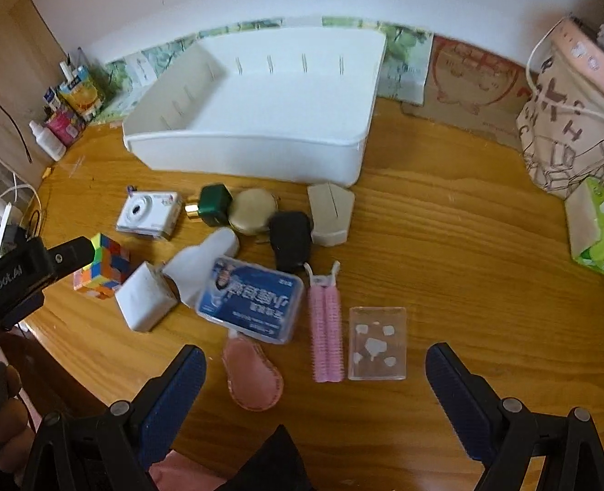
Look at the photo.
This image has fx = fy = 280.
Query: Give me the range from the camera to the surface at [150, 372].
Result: 0.249m
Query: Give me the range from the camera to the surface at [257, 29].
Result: 0.342m
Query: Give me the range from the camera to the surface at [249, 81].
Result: 0.415m
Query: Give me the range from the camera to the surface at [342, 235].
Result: 0.261m
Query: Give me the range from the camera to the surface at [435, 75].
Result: 0.332m
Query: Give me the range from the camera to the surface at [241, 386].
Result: 0.219m
